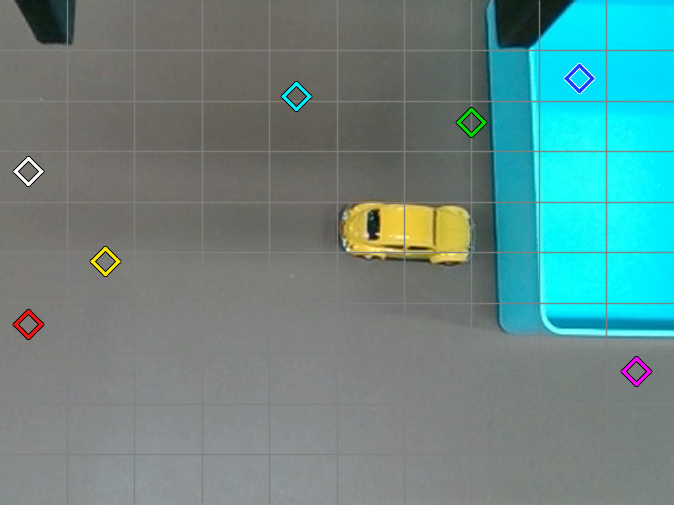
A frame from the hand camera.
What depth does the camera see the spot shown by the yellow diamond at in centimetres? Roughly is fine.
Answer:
Around 58 centimetres
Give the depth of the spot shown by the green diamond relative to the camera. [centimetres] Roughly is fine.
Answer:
Around 66 centimetres
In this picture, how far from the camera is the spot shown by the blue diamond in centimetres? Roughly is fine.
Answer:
Around 68 centimetres
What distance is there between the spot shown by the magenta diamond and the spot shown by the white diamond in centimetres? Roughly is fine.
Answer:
Around 55 centimetres
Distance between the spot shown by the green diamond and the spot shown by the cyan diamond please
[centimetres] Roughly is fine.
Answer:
Around 16 centimetres
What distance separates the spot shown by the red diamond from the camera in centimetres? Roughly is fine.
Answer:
Around 56 centimetres
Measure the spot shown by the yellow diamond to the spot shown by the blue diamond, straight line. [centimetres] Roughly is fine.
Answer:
Around 45 centimetres
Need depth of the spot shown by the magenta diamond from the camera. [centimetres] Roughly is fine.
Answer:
Around 64 centimetres
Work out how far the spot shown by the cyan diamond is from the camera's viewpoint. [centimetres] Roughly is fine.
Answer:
Around 64 centimetres
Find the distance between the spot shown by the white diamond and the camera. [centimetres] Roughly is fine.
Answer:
Around 59 centimetres
